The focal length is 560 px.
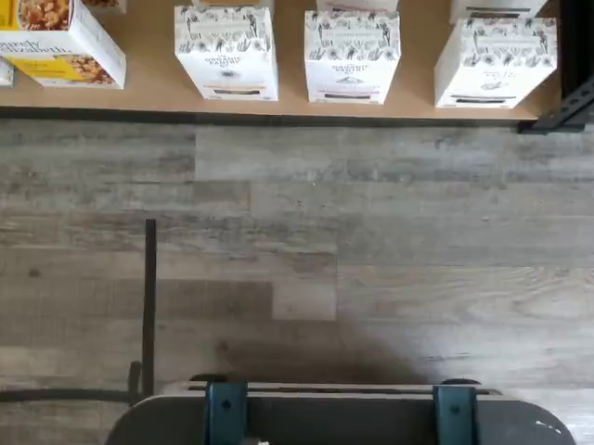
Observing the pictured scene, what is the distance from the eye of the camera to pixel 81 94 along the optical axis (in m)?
0.910

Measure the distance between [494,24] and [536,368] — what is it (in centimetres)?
54.1

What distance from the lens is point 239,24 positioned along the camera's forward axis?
0.725 metres

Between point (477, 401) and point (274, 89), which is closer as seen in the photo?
point (477, 401)

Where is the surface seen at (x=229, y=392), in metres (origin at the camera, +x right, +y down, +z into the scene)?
(-0.078, 0.165, 0.580)

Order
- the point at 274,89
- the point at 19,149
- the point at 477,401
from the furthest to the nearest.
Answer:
the point at 19,149
the point at 274,89
the point at 477,401

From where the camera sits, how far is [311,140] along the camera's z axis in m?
0.963

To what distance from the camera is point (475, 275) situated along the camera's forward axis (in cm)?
92.9

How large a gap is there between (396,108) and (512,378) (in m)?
0.474

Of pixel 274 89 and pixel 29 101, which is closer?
pixel 274 89

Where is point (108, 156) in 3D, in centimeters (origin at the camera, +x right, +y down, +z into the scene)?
(-34.1, -13.3, 97.5)

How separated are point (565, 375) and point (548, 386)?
3.3 cm

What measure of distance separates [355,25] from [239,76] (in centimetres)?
18.3

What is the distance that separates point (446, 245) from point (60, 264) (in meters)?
0.656

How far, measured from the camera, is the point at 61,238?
967mm

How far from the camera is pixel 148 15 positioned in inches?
36.07

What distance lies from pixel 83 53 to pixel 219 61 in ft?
0.633

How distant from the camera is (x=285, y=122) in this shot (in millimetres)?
965

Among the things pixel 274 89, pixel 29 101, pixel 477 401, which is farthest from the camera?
pixel 29 101

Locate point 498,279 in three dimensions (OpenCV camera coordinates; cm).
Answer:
(32.0, 7.7, 92.8)

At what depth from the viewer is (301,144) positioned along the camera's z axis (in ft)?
3.161

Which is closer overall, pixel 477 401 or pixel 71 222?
pixel 477 401

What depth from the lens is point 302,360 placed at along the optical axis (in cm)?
92.5
